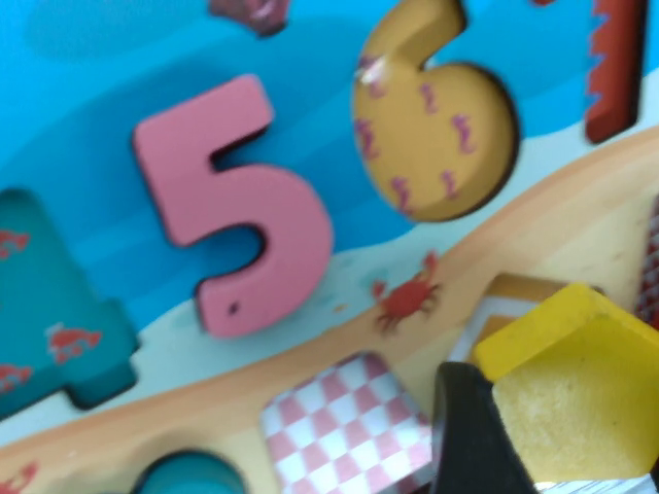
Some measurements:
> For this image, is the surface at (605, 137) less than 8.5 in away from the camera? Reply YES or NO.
YES
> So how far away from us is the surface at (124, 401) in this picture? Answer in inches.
4.3
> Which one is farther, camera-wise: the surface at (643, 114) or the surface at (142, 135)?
surface at (643, 114)
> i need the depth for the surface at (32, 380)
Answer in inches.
4.3
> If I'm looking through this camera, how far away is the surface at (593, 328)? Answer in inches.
4.0
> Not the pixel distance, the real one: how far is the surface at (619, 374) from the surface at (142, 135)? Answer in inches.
3.4
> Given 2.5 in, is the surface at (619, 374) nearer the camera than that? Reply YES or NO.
NO
